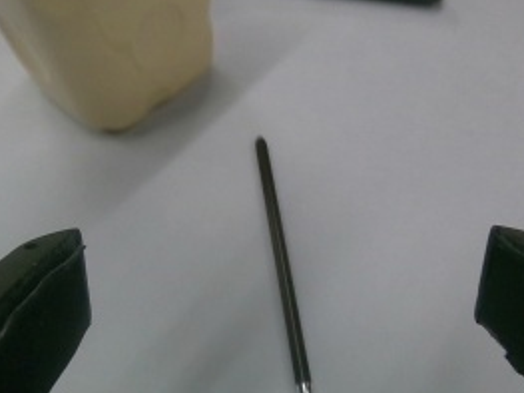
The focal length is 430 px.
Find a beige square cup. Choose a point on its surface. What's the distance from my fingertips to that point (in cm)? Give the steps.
Where the fingertips would meet: at (276, 245), depth ≈ 11.4 cm
Beige square cup: at (108, 36), depth ≈ 16.3 cm
Ahead = object depth - fingertip depth = 16.3 - 11.4 = 4.9 cm
Right of the fingertips ≈ -5.9 cm
Down from the fingertips ≈ -7.6 cm
Total distance = √(ahead² + right² + down²) = √(4.9² + (-5.9)² + (-7.6)²) = 10.8 cm
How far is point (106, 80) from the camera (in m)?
0.178
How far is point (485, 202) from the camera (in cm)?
19.8
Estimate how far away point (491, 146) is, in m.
0.213
